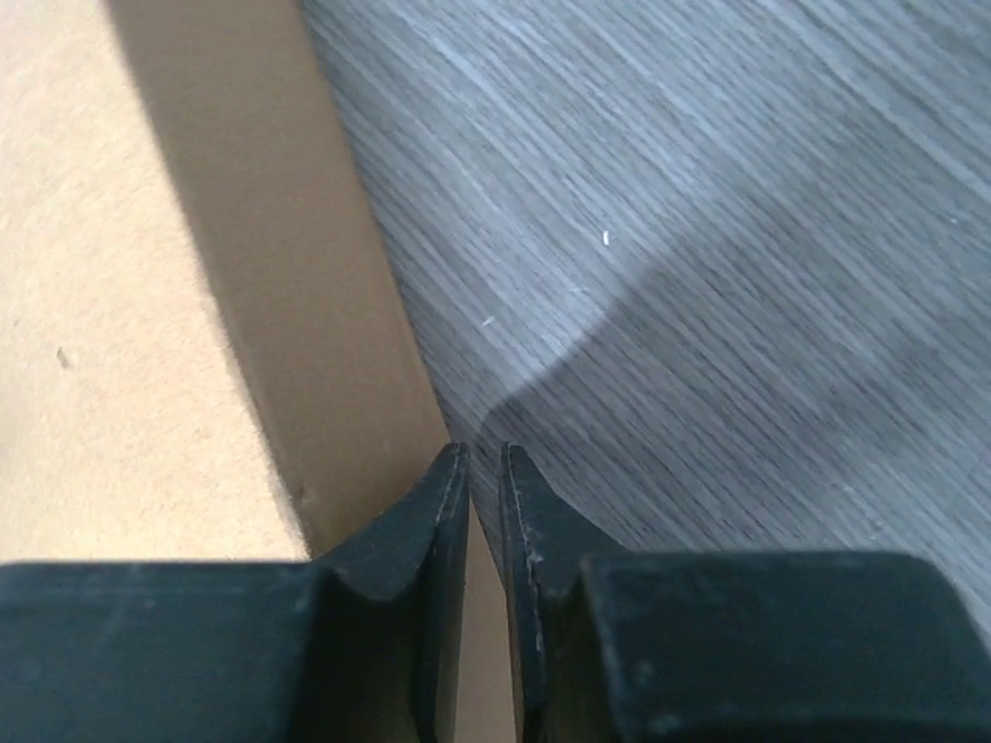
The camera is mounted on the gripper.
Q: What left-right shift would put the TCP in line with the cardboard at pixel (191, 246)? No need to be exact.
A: 0.05 metres to the left
